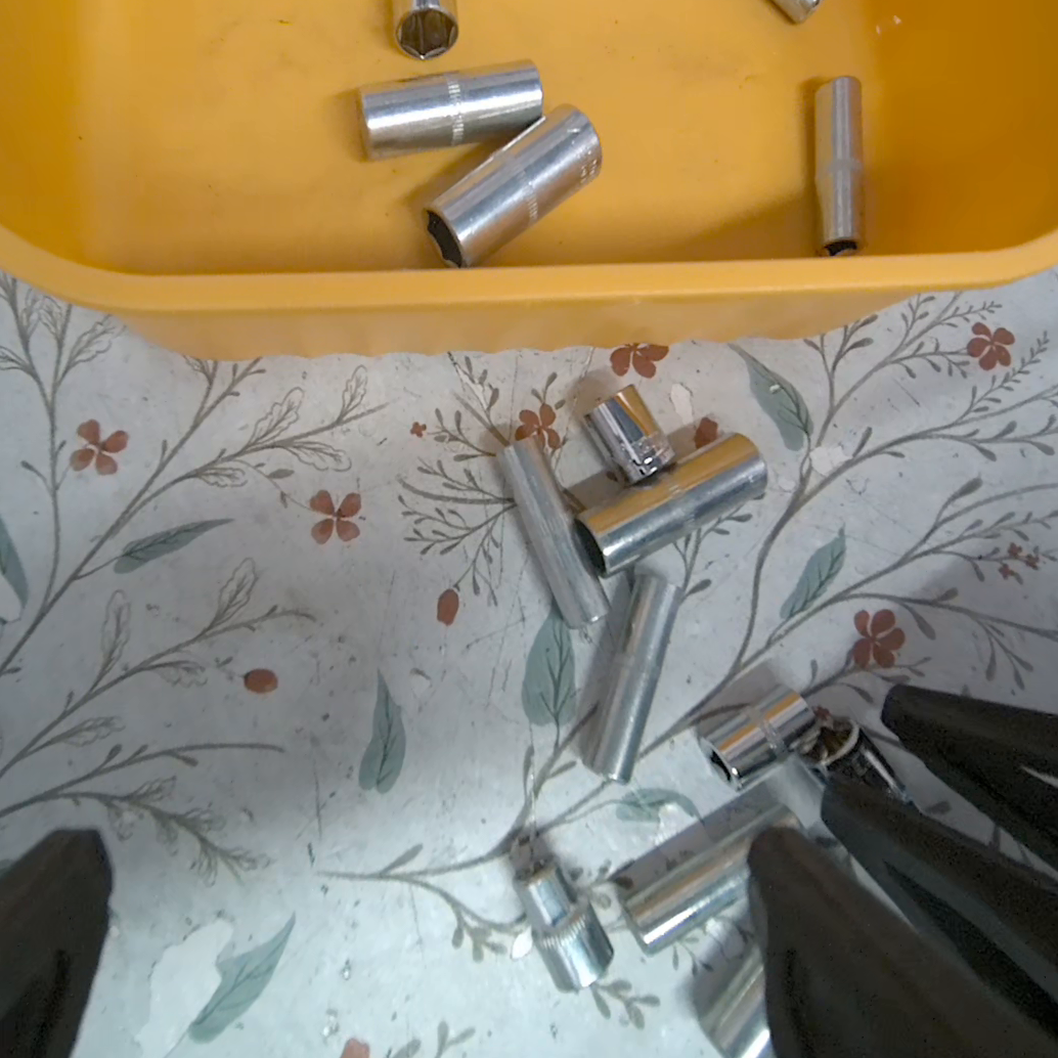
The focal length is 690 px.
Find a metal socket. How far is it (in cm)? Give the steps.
Location: (717, 479)
Edge pixels: (585, 550), (760, 456)
Span in the image = √((760 − 585)² + (550 − 456)²) = 199 px
Physical span ≈ 5.0 cm
Distance from the camera = focal length × physical span / span in the image = 690 × 5.0 / 199 = 17.3 cm
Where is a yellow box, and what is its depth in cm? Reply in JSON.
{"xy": [131, 28], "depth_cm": 19.1}
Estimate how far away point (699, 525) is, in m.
0.17
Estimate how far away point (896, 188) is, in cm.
19.5
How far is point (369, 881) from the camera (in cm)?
16.5
